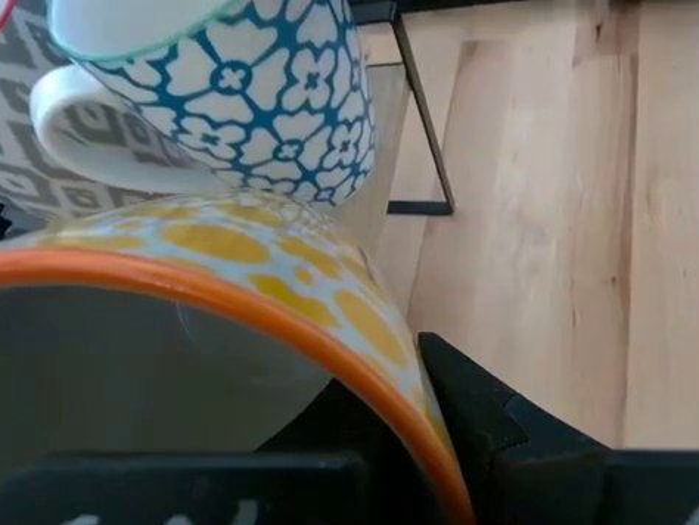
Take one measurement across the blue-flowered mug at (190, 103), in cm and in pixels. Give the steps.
Actual size: about 11.0 cm
Endpoints: (31, 103), (370, 103)
Size in pixels = 370 - 31 = 339 px
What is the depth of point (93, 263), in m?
0.065
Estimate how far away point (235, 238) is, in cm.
9.2
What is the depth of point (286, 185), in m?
0.186
